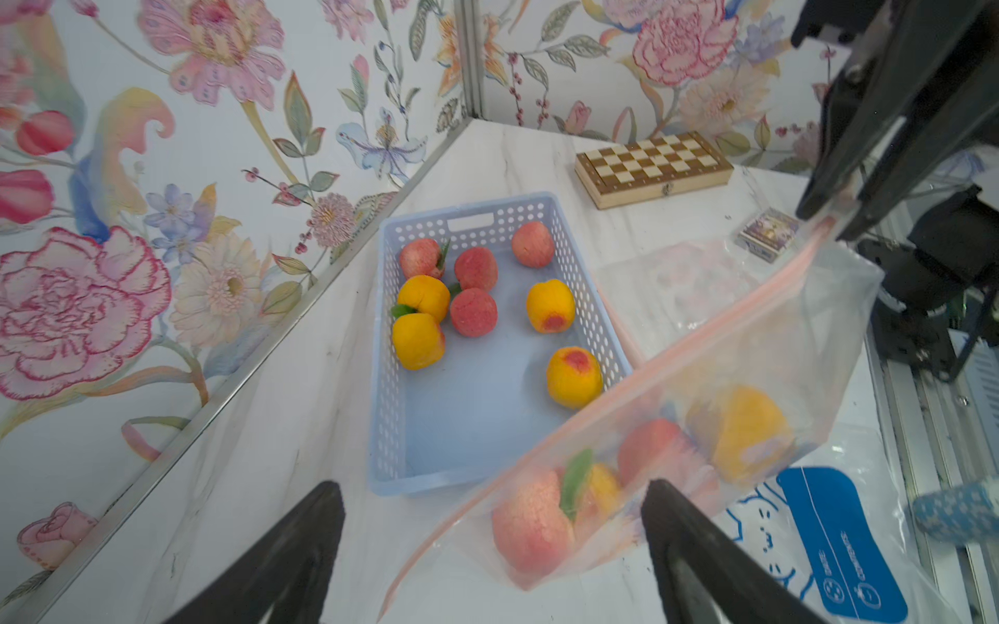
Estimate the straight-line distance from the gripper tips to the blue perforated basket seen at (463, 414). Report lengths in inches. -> 12.4
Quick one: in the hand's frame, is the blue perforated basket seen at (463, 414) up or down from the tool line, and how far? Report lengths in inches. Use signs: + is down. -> 7.8
